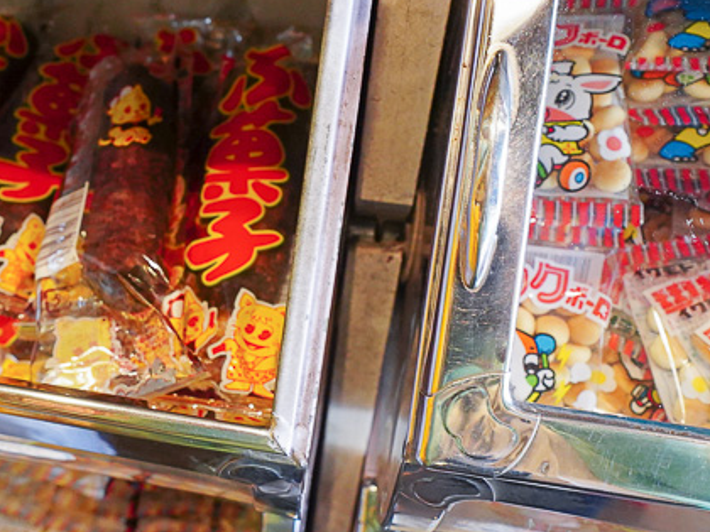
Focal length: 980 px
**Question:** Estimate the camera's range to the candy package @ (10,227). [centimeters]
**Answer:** 50.5 centimeters or so.

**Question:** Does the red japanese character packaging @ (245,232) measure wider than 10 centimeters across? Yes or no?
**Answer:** No.

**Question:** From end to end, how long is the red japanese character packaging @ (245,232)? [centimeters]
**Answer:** Roughly 17.2 centimeters at its longest.

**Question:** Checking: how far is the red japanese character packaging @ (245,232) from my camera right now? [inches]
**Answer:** That's 17.5 inches.

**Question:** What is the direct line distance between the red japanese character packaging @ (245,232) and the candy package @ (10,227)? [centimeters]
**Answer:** Around 13.3 centimeters, point to point.

